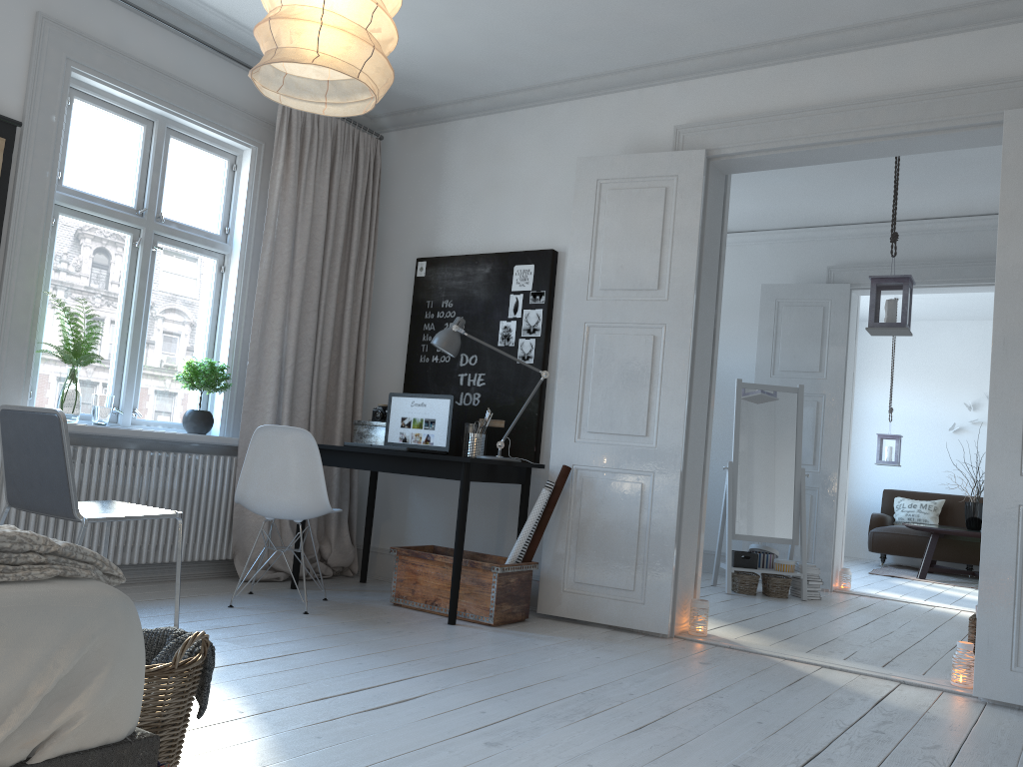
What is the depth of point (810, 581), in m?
6.174
